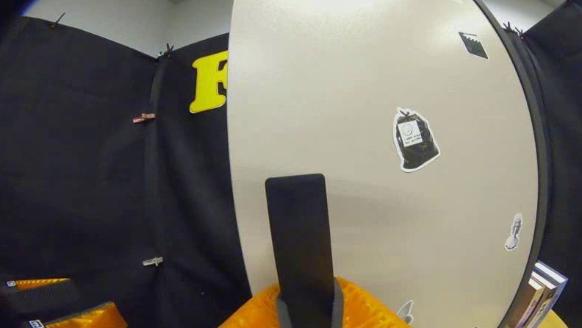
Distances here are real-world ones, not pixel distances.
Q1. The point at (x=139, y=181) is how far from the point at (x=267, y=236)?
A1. 98.1 centimetres

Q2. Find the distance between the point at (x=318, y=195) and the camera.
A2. 9.2 centimetres

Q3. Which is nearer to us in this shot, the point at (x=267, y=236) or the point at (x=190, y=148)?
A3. the point at (x=267, y=236)

